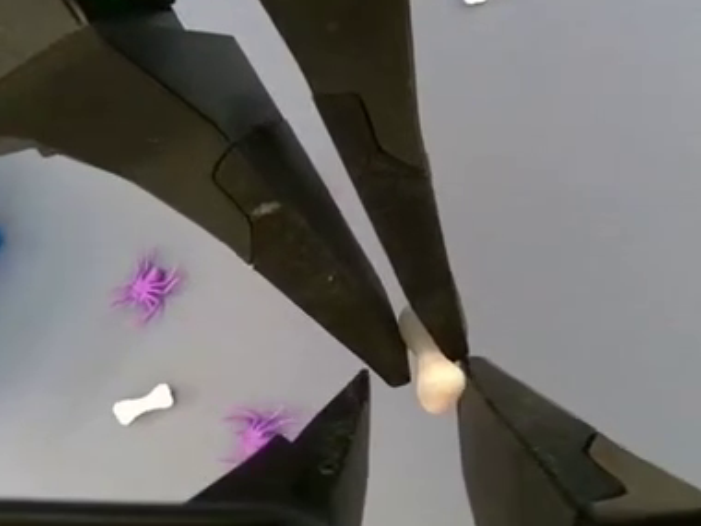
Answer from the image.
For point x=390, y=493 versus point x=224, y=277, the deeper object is point x=224, y=277.
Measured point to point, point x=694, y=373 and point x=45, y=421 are 26.0 centimetres apart.
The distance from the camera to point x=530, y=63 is 23.7 centimetres.
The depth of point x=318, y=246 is 9.8 centimetres.
